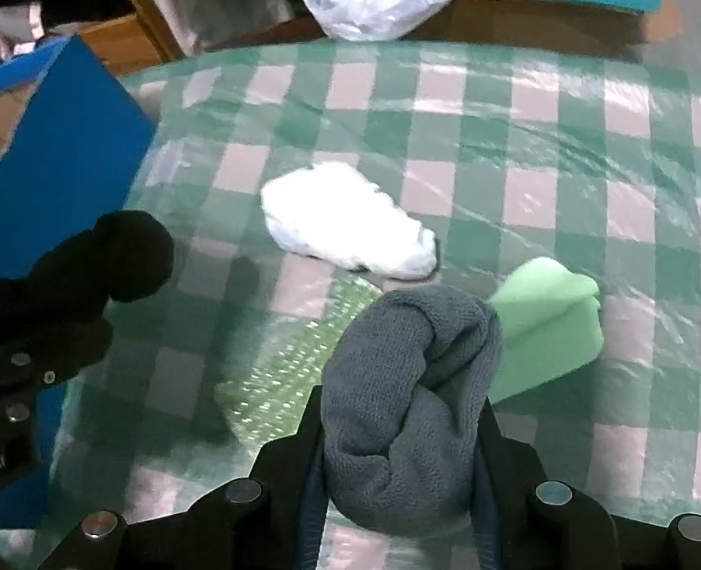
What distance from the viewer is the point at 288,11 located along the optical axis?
2.500ft

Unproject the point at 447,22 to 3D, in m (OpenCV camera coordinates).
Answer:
(0.095, -0.274, 0.440)

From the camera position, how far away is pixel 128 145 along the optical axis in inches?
12.46

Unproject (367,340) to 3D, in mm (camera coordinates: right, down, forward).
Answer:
(4, 12, 107)

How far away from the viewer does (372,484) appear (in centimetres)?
9.1

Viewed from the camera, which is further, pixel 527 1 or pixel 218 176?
pixel 527 1

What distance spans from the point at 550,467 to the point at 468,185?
16.2cm

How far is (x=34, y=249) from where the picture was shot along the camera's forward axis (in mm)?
244

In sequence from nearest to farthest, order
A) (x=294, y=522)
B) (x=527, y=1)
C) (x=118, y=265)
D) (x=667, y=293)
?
(x=294, y=522), (x=118, y=265), (x=667, y=293), (x=527, y=1)

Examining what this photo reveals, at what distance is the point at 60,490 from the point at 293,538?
26.4cm

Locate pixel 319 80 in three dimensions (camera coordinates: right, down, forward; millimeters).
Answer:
(-23, -140, 309)

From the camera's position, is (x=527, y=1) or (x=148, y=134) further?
(x=527, y=1)

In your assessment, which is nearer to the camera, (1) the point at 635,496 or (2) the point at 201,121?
(1) the point at 635,496

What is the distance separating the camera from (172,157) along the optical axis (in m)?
0.308

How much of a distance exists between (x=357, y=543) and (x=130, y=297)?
15.4 centimetres

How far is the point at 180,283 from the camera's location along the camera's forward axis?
27.7 cm

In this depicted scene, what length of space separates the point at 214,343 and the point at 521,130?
0.721ft

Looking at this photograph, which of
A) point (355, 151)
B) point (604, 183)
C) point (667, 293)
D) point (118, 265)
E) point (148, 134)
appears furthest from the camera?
point (148, 134)

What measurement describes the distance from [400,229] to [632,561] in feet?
0.618

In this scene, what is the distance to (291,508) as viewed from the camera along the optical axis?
0.255 feet

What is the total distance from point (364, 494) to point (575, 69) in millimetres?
282

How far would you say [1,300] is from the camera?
144 mm

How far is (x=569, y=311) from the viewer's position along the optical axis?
0.230m
